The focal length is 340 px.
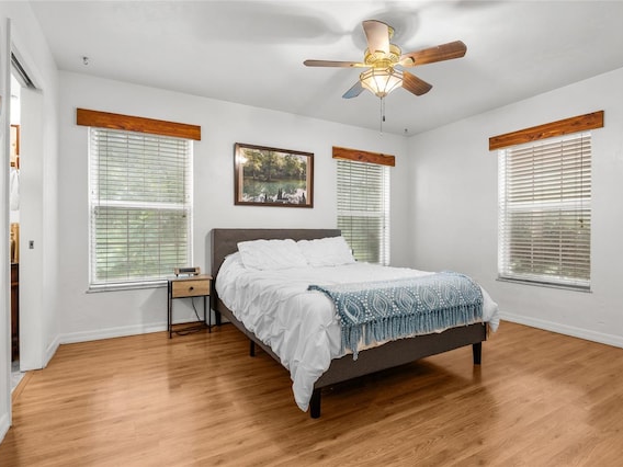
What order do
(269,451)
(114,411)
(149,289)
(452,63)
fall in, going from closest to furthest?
(269,451) < (114,411) < (452,63) < (149,289)

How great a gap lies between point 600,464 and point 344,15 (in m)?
2.99

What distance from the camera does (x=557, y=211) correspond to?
12.1ft

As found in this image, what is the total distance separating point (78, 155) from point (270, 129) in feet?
6.81

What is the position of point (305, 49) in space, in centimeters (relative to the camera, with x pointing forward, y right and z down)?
(290, -5, -155)

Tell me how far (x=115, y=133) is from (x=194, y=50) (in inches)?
52.8

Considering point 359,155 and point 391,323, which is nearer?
point 391,323

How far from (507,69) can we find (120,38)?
11.2 ft

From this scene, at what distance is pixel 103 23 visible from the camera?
2624mm

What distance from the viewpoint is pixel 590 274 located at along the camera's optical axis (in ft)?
11.2

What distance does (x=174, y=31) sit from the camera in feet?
8.84

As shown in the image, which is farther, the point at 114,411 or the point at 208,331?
the point at 208,331

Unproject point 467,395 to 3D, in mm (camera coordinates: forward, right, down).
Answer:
(2286, 1056, 1091)

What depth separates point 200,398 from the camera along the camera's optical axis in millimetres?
2306

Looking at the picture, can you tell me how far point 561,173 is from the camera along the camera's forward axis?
3.66 metres

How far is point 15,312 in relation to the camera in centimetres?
305

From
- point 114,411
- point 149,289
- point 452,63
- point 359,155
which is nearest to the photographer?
point 114,411

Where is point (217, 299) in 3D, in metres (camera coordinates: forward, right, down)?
(3.89, -1.04, 0.74)

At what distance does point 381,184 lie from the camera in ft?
17.7

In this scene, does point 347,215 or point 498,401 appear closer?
point 498,401

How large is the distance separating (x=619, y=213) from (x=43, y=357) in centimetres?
522

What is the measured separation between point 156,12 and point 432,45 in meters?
2.10

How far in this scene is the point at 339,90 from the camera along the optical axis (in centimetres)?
372
